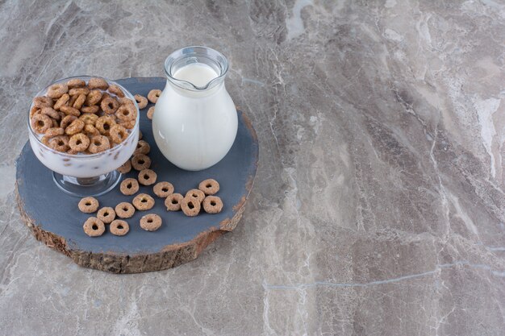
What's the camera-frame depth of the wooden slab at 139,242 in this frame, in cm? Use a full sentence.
Relative to the camera, the wooden slab at 139,242 sits at a depth of 107.6 centimeters.
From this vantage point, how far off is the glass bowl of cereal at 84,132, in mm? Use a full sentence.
Measured from the camera, the glass bowl of cereal at 84,132 is 1055 millimeters away.
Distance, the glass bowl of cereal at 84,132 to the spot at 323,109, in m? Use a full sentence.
The distance separating the glass bowl of cereal at 84,132 and the spot at 323,109 is roughly 0.395 meters.
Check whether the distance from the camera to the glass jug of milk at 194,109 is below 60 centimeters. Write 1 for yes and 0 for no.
0
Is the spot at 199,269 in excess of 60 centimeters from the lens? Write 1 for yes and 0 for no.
1
